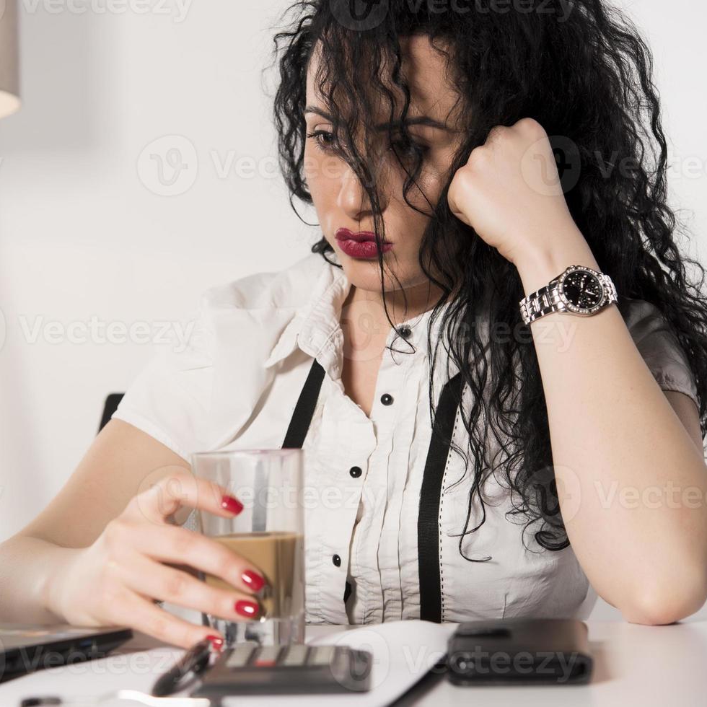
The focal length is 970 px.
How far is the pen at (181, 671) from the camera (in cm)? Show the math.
Opposite edges: (152, 696), (212, 643)
Real size across the view ≈ 4.7 cm
Apparent size = √((212 - 152)² + (696 - 643)²) = 80 px
Depth = focal length × real size / apparent size = 970 × 4.7 / 80 = 57.0 cm
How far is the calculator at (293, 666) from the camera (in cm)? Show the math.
Opposite edges: (202, 674), (372, 670)
Real size across the view ≈ 9.4 cm
Apparent size = √((372 - 202)² + (674 - 670)²) = 170 px
Depth = focal length × real size / apparent size = 970 × 9.4 / 170 = 53.6 cm
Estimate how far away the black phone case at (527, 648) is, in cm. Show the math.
Opposite edges: (445, 653), (590, 652)
Real size across the view ≈ 8.5 cm
Apparent size = √((590 - 445)² + (653 - 652)²) = 145 px
Depth = focal length × real size / apparent size = 970 × 8.5 / 145 = 56.9 cm
